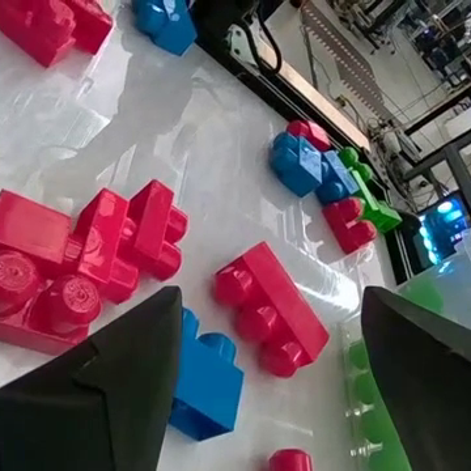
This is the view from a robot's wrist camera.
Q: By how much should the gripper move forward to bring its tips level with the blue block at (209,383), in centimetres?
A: 9.9 cm
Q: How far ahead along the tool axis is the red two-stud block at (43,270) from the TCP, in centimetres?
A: 9.9 cm
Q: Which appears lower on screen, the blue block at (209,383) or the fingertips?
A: the blue block at (209,383)
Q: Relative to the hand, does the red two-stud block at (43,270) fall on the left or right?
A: left
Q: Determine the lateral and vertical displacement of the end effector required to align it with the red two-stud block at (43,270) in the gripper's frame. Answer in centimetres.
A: left by 10.6 cm; down by 3.4 cm
